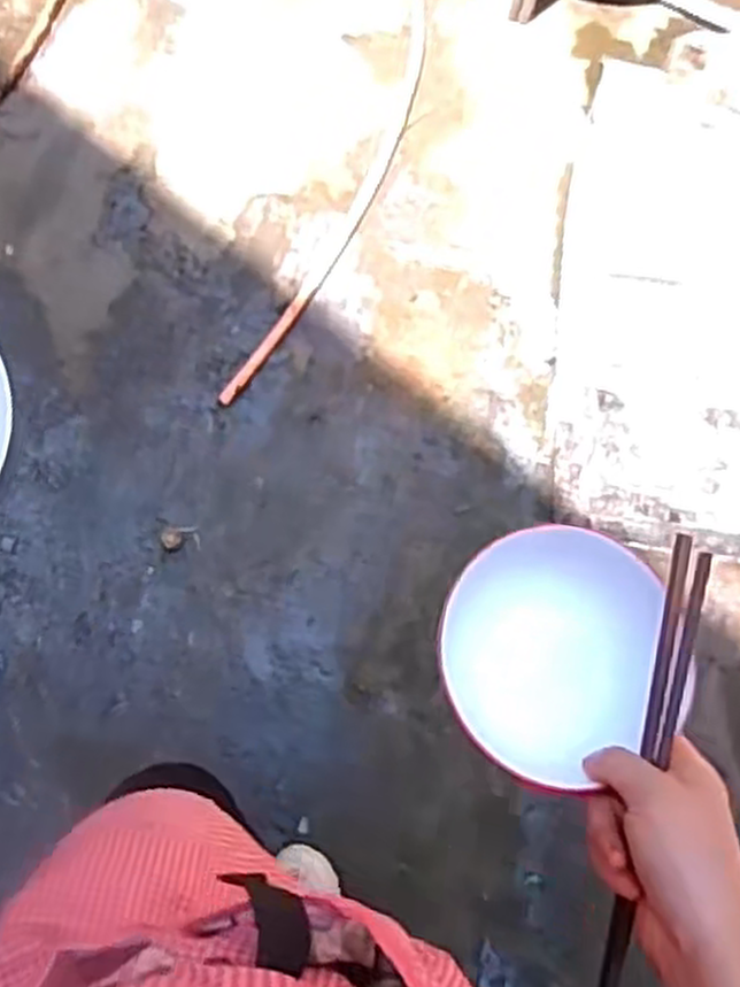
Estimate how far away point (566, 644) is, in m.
0.471
